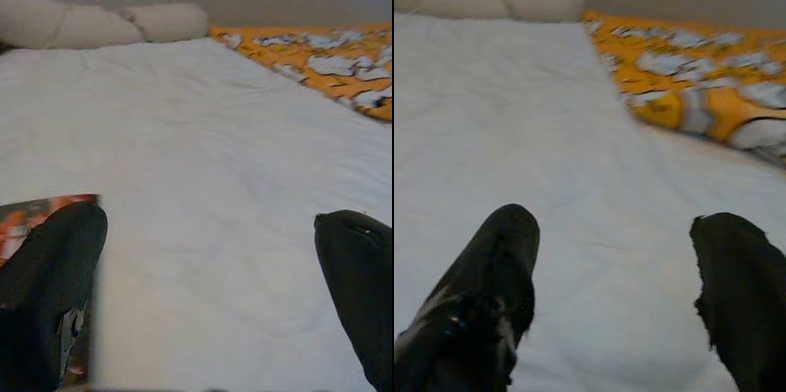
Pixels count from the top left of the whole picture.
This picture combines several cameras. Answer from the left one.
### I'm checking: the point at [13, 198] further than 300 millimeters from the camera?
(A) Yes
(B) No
(A) Yes

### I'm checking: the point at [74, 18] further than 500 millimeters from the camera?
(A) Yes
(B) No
(A) Yes

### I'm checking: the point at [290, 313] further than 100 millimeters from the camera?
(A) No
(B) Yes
(B) Yes

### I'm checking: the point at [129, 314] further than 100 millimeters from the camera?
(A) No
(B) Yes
(B) Yes

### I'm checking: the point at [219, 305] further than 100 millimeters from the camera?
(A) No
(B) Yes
(B) Yes

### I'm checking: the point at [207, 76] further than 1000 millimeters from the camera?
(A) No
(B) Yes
(A) No

